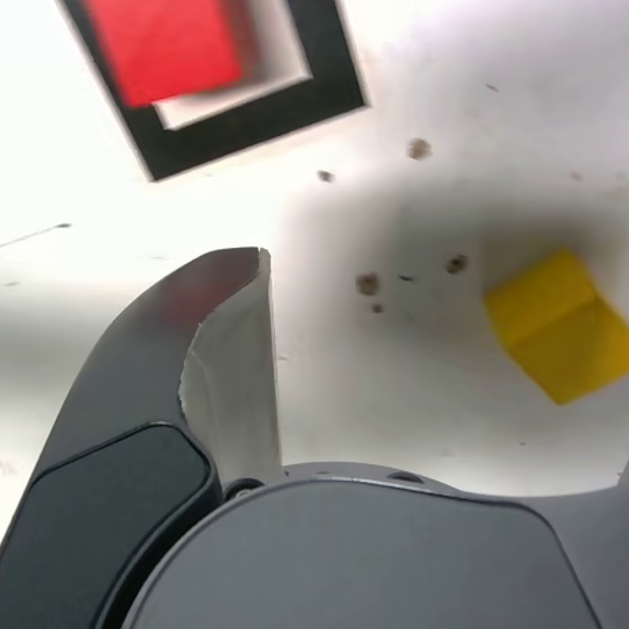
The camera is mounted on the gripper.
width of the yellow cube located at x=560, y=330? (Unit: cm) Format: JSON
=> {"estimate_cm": 3.8}
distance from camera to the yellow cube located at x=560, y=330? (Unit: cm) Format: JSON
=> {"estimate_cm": 19.8}
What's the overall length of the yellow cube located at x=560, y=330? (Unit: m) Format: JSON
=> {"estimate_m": 0.055}
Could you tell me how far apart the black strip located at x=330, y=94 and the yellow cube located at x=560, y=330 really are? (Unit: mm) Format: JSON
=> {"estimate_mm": 124}
